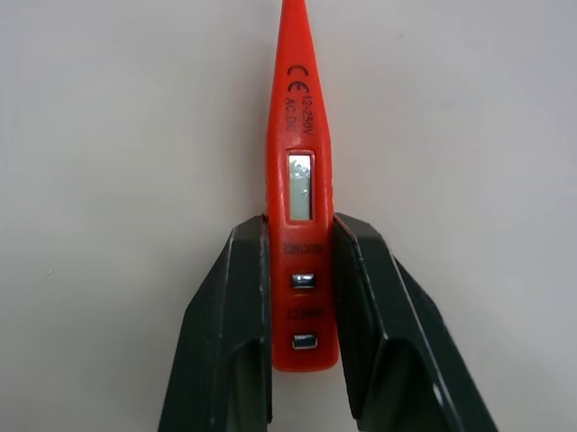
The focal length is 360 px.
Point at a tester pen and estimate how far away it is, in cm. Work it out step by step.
Position in the image: (299, 189)
Edge pixels: (266, 186), (331, 184)
Apparent span = sqrt((331 - 266)^2 + (186 - 184)^2) = 65 px
Actual span ≈ 1.6 cm
Distance = focal length * actual span / apparent span = 360 * 1.6 / 65 = 8.9 cm
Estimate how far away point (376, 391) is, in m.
0.063
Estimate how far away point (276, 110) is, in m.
0.090
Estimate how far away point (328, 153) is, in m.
0.091
